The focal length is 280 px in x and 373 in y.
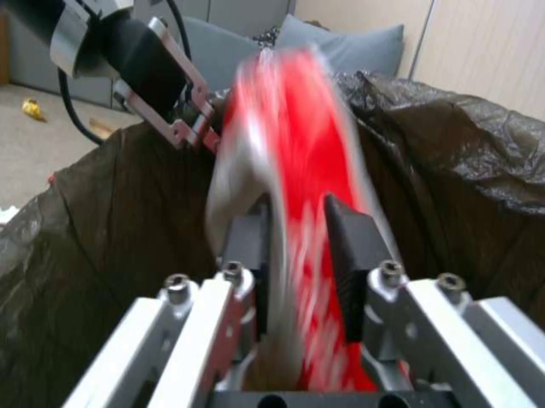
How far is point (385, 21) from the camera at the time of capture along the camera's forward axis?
1007mm

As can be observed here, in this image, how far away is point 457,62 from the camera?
752mm

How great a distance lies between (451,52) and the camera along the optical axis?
0.771 meters

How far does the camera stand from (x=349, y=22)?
1246mm

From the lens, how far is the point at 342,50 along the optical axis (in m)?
1.078

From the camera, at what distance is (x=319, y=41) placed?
3.840ft

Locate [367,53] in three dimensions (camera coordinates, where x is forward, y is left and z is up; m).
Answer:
(1.003, -0.343, 0.414)

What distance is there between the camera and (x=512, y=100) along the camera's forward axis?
627 millimetres

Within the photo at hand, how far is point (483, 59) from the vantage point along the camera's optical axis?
2.261 feet

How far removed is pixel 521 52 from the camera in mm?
617

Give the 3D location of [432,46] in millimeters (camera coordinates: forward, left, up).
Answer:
(826, -484, 360)
